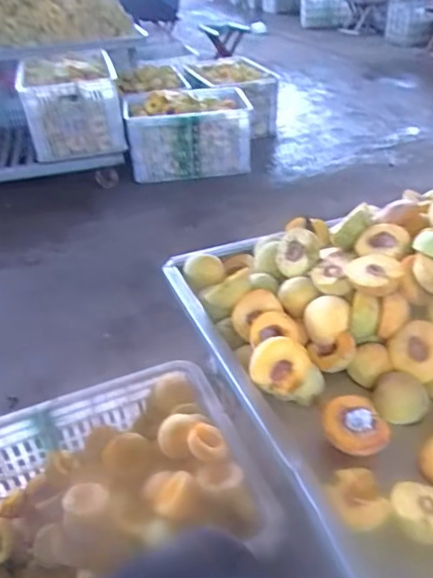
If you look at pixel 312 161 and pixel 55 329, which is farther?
pixel 312 161

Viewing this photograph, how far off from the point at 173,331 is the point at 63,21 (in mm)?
1463

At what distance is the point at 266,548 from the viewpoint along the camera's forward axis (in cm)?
62.5

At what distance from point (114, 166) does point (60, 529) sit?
1.458m

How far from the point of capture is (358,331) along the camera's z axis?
65.2 cm

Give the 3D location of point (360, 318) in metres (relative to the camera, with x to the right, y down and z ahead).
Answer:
(0.185, 0.038, 0.642)

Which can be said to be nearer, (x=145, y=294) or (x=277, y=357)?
(x=277, y=357)

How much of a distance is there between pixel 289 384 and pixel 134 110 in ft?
5.534

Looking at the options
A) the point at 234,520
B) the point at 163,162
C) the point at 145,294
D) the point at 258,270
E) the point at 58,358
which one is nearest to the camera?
the point at 234,520

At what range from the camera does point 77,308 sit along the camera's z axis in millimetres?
1451

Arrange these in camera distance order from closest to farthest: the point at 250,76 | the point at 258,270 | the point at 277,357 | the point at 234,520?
the point at 277,357 → the point at 234,520 → the point at 258,270 → the point at 250,76

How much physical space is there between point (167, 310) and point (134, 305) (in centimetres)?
9.7

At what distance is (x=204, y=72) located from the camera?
8.033 feet

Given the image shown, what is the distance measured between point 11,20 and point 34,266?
0.937 m

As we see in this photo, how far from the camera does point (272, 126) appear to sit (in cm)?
252.1

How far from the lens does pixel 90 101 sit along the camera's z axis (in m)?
1.710

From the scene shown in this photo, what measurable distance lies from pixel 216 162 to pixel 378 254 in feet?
5.203

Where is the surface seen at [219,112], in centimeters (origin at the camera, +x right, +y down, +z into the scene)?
(1.4, -68.6, 199.4)

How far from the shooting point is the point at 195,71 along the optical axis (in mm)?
2490

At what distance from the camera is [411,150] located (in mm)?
2462

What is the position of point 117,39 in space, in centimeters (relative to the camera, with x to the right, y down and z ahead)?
(-40.9, -102.9, 214.0)

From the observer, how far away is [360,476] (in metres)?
0.515

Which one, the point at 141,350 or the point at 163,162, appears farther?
the point at 163,162
